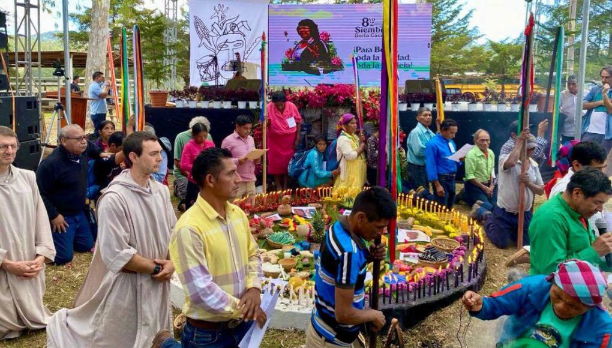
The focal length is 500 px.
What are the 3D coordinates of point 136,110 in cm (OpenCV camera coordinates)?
(-188, -71, 554)

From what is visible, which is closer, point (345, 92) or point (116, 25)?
point (345, 92)

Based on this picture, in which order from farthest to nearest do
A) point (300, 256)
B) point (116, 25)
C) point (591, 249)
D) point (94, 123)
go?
1. point (116, 25)
2. point (94, 123)
3. point (300, 256)
4. point (591, 249)

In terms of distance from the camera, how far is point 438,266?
5.38 metres

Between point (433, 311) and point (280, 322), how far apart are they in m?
1.38

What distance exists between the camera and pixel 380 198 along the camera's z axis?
2531 millimetres

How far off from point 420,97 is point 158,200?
8.13 meters

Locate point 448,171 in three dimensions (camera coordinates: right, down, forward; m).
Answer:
(2.21, -0.04, 7.75)

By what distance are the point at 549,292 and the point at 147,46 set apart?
1730 cm

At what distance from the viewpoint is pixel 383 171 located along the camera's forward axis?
4.50 m

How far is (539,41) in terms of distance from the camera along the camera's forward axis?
13.3 metres

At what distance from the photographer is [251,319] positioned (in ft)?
8.93

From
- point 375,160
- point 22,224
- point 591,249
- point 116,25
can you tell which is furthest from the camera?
point 116,25

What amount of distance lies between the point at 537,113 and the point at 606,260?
23.8 ft

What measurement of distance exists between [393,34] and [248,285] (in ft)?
8.92

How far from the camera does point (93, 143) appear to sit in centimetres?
677

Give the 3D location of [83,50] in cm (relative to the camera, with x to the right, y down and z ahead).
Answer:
(-1468, -812, 3291)

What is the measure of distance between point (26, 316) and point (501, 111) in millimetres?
9280

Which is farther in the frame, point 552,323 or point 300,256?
point 300,256

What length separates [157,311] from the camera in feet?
11.5

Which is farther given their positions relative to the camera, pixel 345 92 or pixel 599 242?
pixel 345 92

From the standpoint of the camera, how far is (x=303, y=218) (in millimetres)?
7422

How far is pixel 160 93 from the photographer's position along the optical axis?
11688mm
